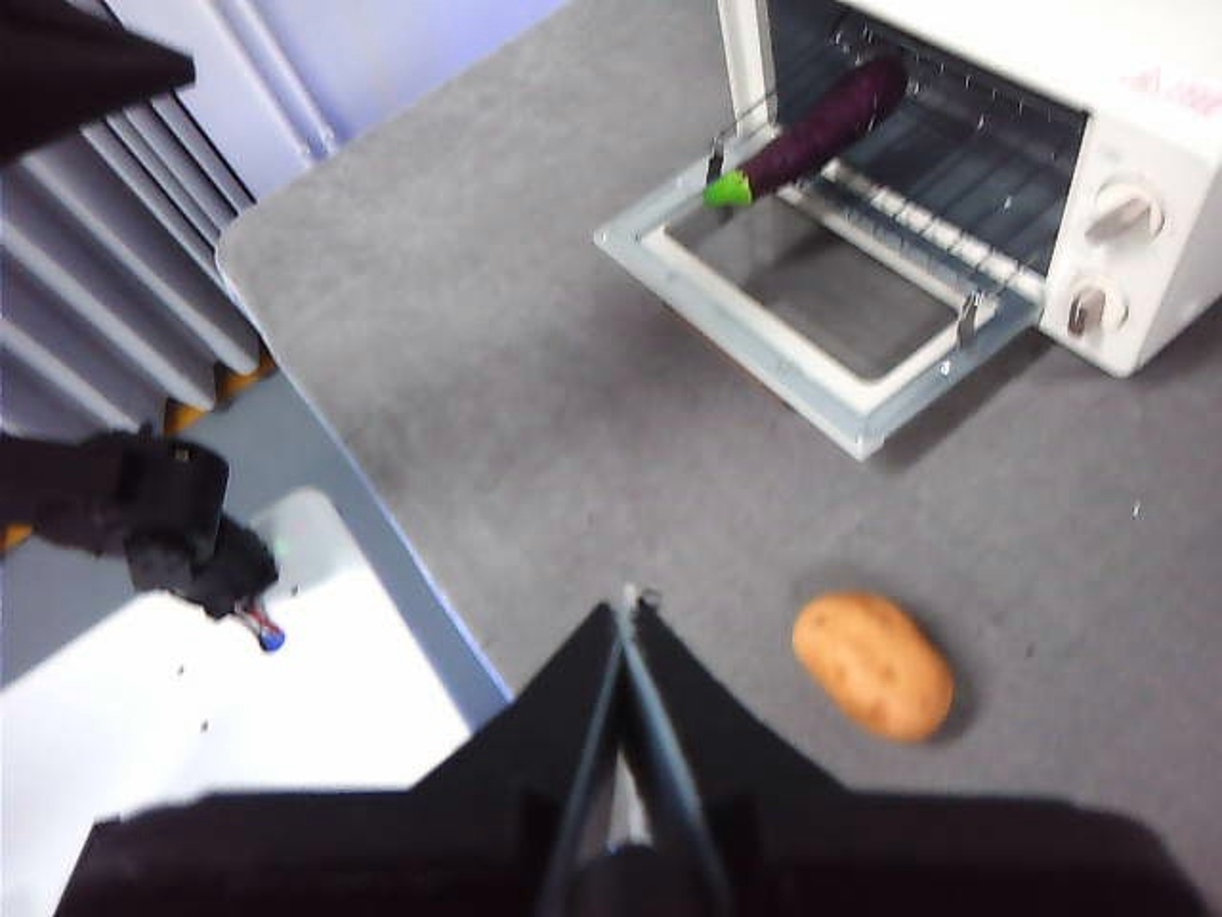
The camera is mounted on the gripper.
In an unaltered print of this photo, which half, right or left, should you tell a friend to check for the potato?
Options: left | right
right
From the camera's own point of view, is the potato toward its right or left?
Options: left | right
right
